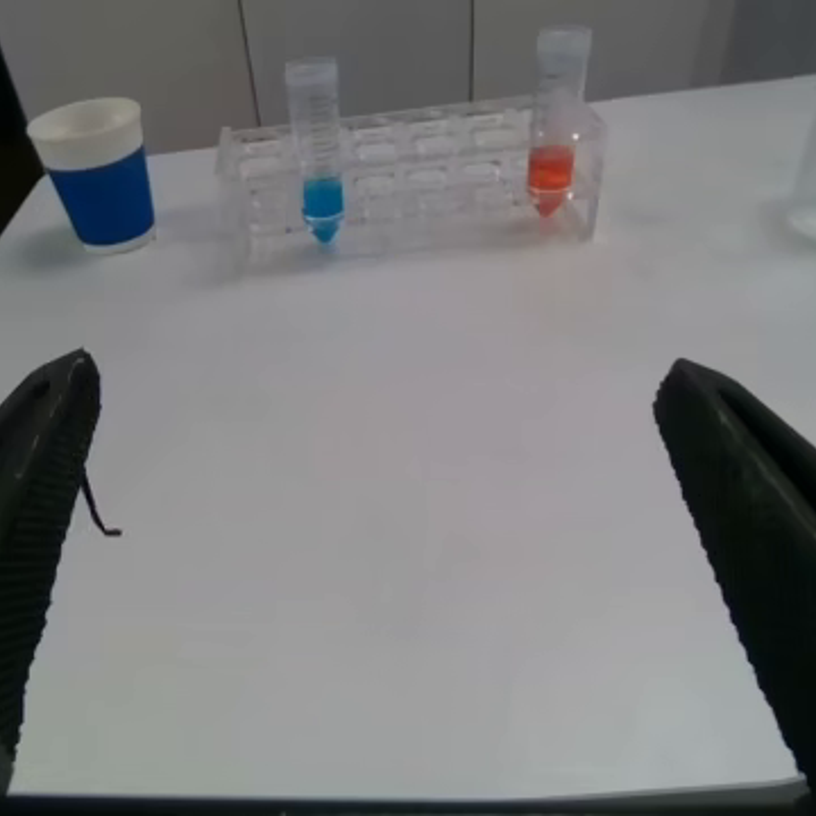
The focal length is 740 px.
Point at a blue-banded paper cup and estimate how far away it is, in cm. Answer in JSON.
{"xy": [87, 137], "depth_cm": 47.1}
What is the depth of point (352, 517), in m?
0.32
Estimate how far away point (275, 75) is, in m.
1.31
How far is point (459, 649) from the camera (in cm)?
26.9
